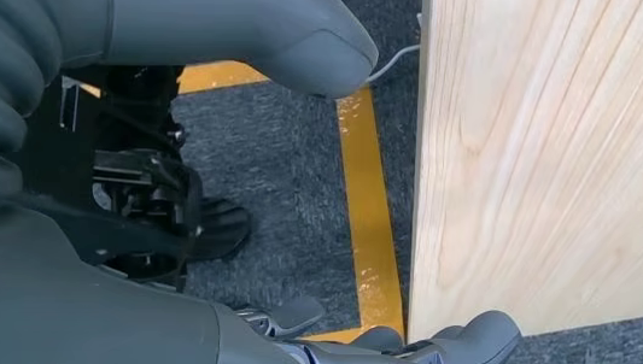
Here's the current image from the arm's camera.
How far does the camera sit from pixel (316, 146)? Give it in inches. Roughly 33.4in.
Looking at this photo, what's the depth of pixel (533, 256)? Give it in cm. It's 41.5cm away.
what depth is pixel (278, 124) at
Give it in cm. 87.8cm.
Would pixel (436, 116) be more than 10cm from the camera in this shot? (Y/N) Y
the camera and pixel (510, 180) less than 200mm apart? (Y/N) N
